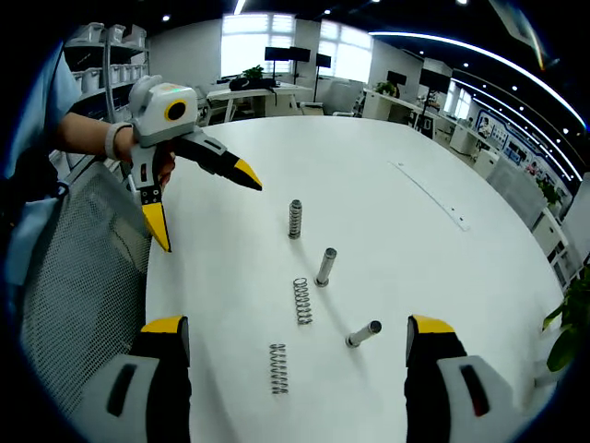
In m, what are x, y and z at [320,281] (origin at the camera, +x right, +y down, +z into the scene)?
(0.025, 0.063, 0.225)

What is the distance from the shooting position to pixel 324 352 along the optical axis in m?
0.172

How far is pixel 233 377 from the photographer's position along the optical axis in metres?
0.144

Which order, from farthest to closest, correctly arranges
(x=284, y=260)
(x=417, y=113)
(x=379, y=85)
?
(x=379, y=85)
(x=417, y=113)
(x=284, y=260)

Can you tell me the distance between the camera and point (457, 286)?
0.742 feet

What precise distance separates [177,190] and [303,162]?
28.9cm

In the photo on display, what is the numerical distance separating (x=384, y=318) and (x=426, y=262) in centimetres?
12.9

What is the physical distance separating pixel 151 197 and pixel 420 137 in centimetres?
111.7

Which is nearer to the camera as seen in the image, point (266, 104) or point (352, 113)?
point (352, 113)

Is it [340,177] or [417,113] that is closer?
[340,177]

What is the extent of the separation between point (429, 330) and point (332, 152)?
49.1 cm

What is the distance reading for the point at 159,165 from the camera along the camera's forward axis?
19.5 cm

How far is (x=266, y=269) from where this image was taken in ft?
0.784

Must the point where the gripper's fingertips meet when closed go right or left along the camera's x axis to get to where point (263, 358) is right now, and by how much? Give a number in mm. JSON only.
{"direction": "left", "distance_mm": 40}

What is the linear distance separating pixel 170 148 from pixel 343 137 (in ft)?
1.767

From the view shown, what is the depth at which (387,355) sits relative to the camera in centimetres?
16.6

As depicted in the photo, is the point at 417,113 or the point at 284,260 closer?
the point at 284,260

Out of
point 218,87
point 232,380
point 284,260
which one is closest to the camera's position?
point 232,380

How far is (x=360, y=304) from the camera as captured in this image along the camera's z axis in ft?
0.696

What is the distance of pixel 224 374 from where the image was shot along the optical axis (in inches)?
5.70

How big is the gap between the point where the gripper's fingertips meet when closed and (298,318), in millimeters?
80

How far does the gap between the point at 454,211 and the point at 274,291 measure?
1.466 ft

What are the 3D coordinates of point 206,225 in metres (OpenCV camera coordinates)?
(-0.144, -0.005, 0.282)

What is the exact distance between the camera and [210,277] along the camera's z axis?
0.222 metres

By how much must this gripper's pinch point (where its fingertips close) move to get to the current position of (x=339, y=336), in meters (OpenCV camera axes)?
(0.040, 0.055, 0.059)

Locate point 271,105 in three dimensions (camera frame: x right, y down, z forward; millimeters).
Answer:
(-387, -1735, 2335)

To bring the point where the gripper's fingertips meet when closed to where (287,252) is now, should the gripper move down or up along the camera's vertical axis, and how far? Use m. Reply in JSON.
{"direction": "up", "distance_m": 0.030}
